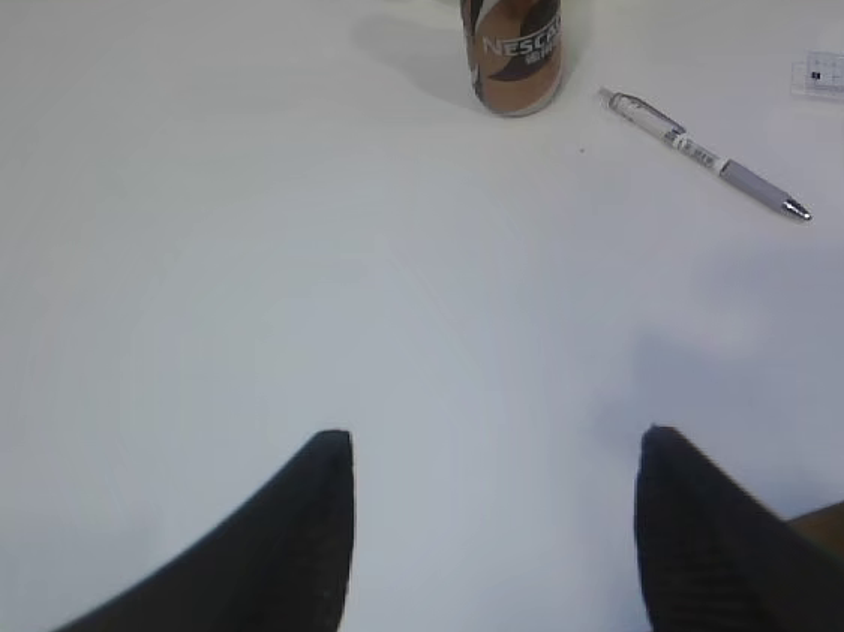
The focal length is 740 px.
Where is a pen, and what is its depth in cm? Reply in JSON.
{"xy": [631, 108], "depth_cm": 45.5}
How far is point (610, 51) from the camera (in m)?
0.487
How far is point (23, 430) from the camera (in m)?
0.411
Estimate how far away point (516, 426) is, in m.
0.381
